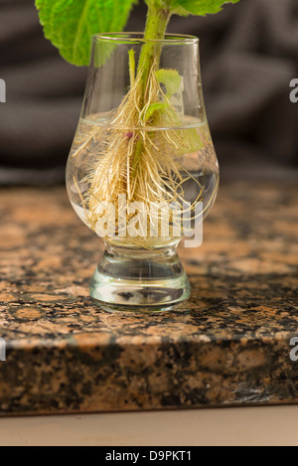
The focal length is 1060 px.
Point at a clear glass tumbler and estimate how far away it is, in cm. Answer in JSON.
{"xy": [142, 166], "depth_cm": 44.0}
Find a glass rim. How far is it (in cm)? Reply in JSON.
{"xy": [143, 41], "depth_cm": 42.7}
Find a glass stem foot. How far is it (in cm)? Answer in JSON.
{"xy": [139, 280], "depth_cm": 45.2}
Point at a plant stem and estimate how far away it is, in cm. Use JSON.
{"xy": [150, 57], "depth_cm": 42.9}
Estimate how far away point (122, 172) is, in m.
0.44
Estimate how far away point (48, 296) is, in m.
0.48
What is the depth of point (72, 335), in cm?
42.8
